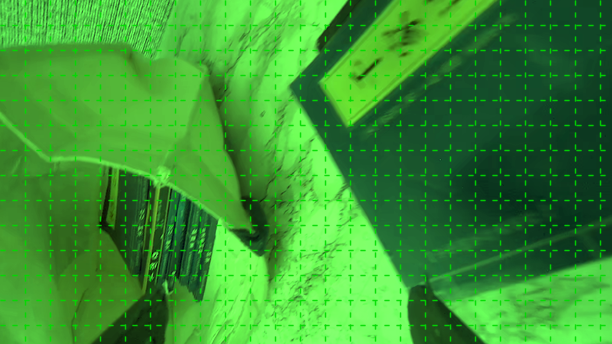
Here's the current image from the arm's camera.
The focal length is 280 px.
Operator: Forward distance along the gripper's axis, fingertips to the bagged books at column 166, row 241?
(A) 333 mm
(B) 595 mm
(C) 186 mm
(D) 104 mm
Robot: (C)
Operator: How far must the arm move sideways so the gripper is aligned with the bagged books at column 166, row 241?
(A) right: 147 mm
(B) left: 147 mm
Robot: (B)
